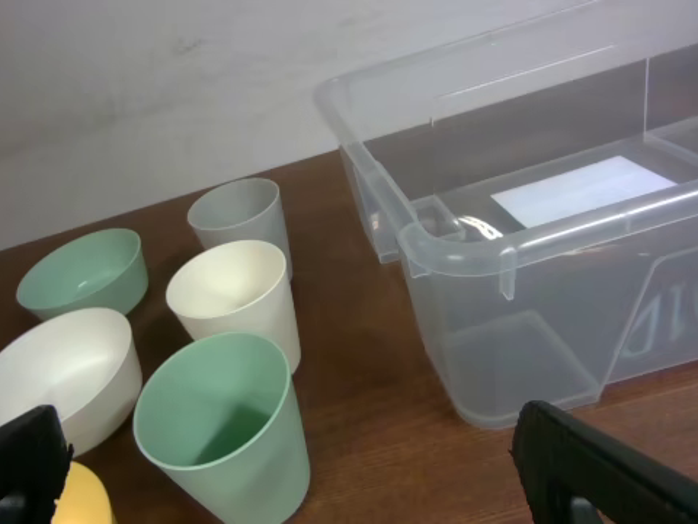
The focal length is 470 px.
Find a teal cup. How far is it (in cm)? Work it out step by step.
Position in the image: (92, 274)
Endpoints: (24, 278), (145, 269)
Apparent size = √((145 − 24)² + (278 − 269)²) = 121 px
Actual size ≈ 12.0 cm
Distance = focal length × actual size / apparent size = 470 × 12.0 / 121 = 46.6 cm
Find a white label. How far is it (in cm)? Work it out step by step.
Position in the image: (611, 181)
Endpoints: (508, 211), (648, 170)
Apparent size = √((648 − 508)² + (211 − 170)²) = 146 px
Actual size ≈ 12.4 cm
Distance = focal length × actual size / apparent size = 470 × 12.4 / 146 = 39.9 cm
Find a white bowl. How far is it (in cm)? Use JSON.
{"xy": [66, 366], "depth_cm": 37.4}
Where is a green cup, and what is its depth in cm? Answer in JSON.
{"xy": [217, 428], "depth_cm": 27.2}
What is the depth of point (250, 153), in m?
0.606
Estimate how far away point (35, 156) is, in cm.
57.6
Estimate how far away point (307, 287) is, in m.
0.404
